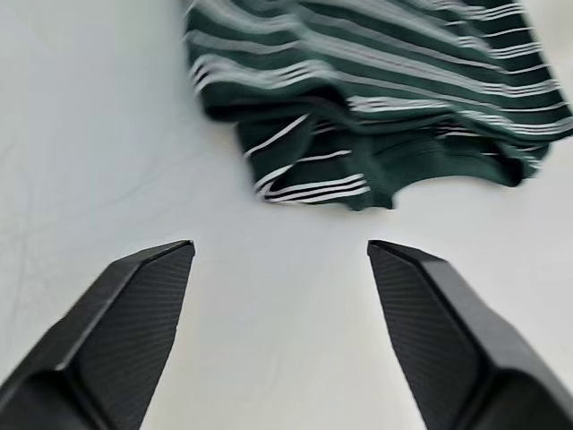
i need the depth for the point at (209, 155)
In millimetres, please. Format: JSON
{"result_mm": 154}
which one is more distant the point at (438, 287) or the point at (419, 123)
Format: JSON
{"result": "point at (419, 123)"}
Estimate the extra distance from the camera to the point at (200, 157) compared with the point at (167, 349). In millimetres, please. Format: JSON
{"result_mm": 68}
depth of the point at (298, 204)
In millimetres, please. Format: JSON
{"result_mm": 164}
